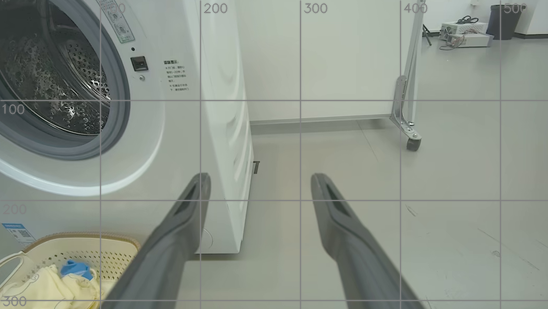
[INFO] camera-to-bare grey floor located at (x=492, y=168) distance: 88 cm.
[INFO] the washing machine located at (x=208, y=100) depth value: 42 cm.
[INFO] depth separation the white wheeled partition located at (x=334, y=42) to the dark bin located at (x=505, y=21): 138 cm.
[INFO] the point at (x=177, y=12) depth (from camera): 34 cm.
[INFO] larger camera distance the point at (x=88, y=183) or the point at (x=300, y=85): The point at (x=300, y=85).
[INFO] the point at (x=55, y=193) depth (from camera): 49 cm.
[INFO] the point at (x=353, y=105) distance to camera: 108 cm.
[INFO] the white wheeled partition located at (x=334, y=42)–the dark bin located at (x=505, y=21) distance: 233 cm.
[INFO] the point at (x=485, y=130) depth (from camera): 110 cm.
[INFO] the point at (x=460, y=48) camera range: 235 cm.
